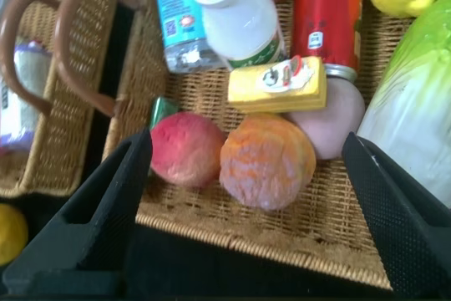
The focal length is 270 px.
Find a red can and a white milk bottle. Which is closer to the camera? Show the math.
Red can: at (326, 34), depth ≈ 20.7 cm
White milk bottle: at (240, 21), depth ≈ 16.1 cm
Compare the depths: 16.1 < 20.7
Closer to the camera: white milk bottle
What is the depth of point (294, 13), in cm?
23.2
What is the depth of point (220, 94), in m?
0.291
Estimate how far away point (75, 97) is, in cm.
32.3
